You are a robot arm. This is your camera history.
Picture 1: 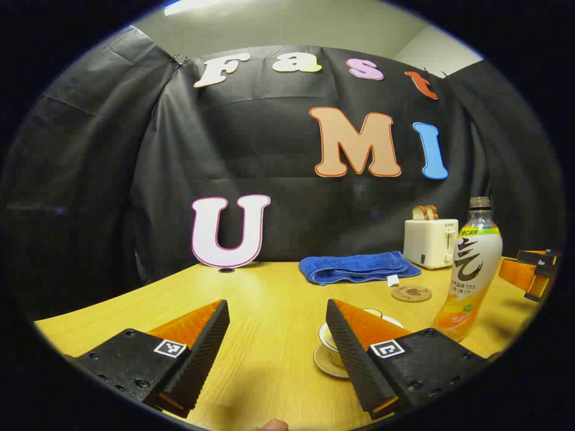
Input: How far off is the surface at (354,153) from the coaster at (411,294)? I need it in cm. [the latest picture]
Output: 55 centimeters
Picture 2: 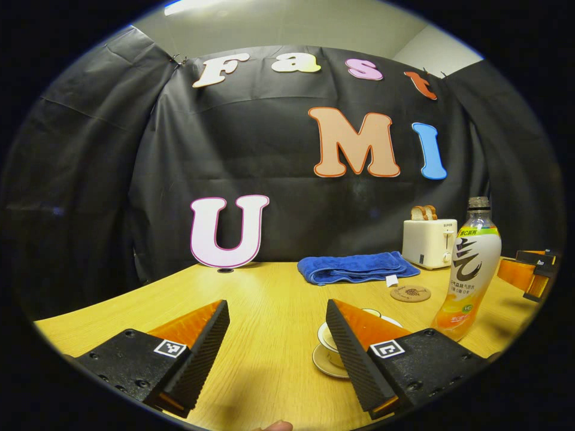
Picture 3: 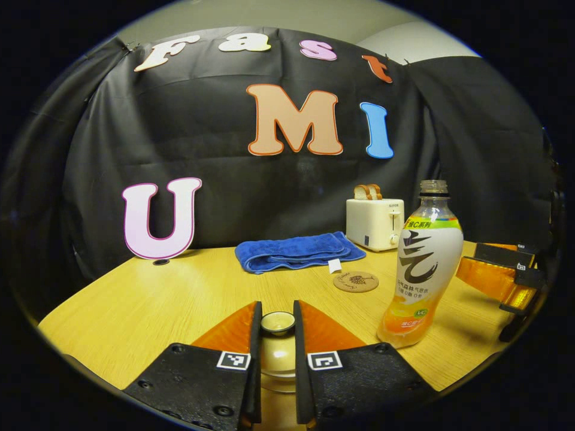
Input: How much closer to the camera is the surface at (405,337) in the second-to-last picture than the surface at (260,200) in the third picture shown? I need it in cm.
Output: 57 centimeters
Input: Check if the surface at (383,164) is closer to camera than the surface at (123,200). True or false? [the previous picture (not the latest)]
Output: False
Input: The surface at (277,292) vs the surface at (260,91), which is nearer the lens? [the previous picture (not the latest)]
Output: The surface at (277,292)
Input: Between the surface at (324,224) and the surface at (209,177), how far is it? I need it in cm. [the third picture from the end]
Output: 47 centimeters
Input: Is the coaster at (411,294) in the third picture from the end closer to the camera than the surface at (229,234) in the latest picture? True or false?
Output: True
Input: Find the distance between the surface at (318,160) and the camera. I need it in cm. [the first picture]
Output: 65 centimeters
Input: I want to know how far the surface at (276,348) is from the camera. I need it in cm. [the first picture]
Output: 18 centimeters
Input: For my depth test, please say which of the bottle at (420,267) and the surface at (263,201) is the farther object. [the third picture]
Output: The surface at (263,201)
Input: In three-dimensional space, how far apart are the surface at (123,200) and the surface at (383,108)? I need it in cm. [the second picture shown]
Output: 109 centimeters
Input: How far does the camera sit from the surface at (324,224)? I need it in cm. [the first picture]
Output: 67 centimeters
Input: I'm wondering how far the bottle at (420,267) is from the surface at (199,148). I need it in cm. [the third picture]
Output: 66 centimeters
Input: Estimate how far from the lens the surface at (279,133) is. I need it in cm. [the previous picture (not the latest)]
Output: 66 centimeters
